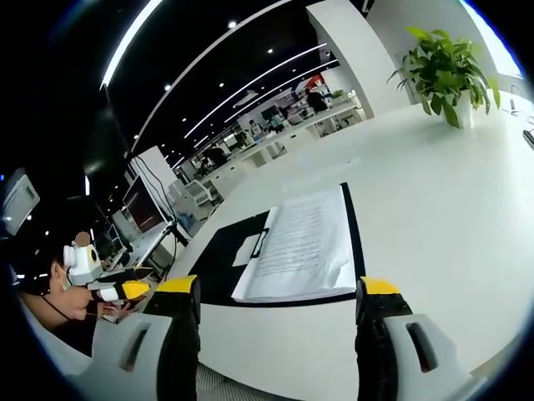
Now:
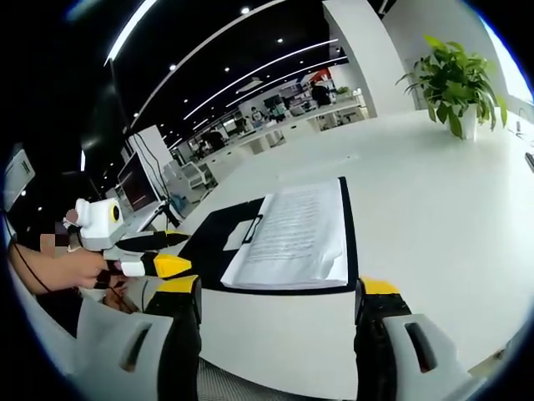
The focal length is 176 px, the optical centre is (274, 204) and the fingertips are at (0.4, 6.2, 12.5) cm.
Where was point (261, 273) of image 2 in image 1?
[270, 286]
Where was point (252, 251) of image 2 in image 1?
[260, 265]
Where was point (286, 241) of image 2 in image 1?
[293, 253]
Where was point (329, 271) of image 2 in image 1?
[336, 279]
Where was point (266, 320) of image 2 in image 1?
[276, 331]
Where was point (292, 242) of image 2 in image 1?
[299, 253]
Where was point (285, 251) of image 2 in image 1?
[293, 262]
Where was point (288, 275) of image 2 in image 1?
[296, 286]
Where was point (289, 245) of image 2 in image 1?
[297, 256]
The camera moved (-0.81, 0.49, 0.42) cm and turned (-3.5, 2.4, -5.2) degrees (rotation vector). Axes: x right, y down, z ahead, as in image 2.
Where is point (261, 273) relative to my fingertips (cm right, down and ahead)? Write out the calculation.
Same point in image 1: (270, 286)
Lens distortion: small
Without the rotation = (270, 286) rotated by (3.5, -2.4, 5.2) degrees = (256, 272)
Parallax in x = 256 - 261 = -5 px, too small to triangulate
Estimated depth ≈ 27.1 cm
Right of the camera ≈ -2.1 cm
Down from the camera ≈ 11.3 cm
Offset = (right, down, depth) - fingertips = (-2.1, 11.3, 27.1) - (0.4, 6.2, 12.5) = (-2.5, 5.1, 14.6) cm
Between the fingers? no
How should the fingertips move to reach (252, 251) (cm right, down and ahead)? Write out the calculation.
Same point in image 1: (260, 265)
Lens distortion: small
Without the rotation = (260, 265) rotated by (3.5, -2.4, 5.2) degrees = (248, 252)
Parallax in x = 248 - 252 = -4 px, too small to triangulate
Estimated depth ≈ 33.2 cm
Right of the camera ≈ -4.3 cm
Down from the camera ≈ 9.3 cm
Offset = (right, down, depth) - fingertips = (-4.3, 9.3, 33.2) - (0.4, 6.2, 12.5) = (-4.7, 3.1, 20.7) cm
Between the fingers? no
